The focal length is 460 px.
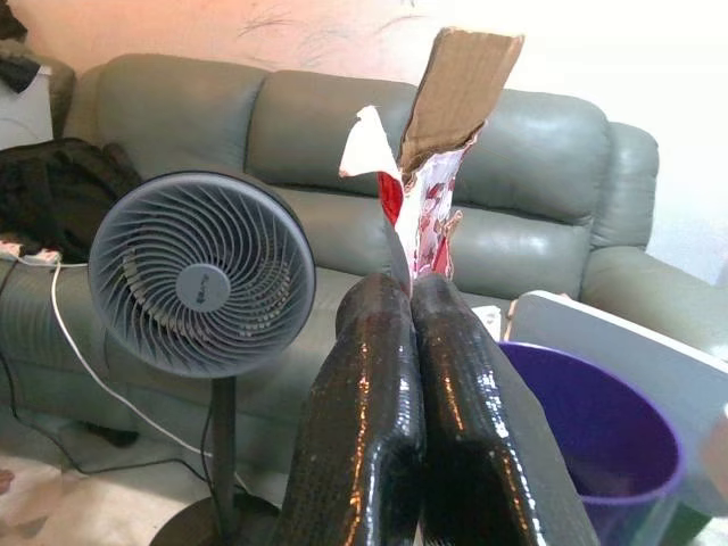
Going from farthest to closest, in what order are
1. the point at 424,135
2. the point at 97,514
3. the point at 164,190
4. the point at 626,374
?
the point at 97,514 > the point at 626,374 > the point at 164,190 > the point at 424,135

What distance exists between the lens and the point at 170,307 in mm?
557

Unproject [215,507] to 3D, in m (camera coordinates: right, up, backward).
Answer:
(-0.266, -0.427, -0.825)

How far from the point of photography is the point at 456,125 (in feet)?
0.347

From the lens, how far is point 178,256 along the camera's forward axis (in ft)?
1.775

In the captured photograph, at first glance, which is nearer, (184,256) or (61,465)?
(184,256)

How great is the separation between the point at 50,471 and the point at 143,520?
0.923 ft

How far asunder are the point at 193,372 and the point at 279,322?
0.420 ft

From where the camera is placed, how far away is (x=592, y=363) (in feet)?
2.128

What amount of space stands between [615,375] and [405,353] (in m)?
0.663

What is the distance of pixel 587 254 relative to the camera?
1271 mm

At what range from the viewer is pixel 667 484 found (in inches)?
17.85

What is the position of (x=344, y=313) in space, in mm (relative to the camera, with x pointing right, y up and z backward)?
(-4, -8, -81)

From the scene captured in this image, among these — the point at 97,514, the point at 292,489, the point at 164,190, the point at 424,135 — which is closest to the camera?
the point at 292,489

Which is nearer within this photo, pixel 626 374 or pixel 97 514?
pixel 626 374

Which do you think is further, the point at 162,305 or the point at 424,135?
the point at 162,305

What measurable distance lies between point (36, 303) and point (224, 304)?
2.125ft

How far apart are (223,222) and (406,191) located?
0.468 metres

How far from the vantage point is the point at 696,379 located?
23.47 inches

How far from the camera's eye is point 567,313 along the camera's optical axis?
2.368 feet

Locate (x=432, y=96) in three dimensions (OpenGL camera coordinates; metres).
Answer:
(0.015, 0.038, -0.102)

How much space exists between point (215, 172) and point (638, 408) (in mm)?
595

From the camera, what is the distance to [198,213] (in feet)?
1.749
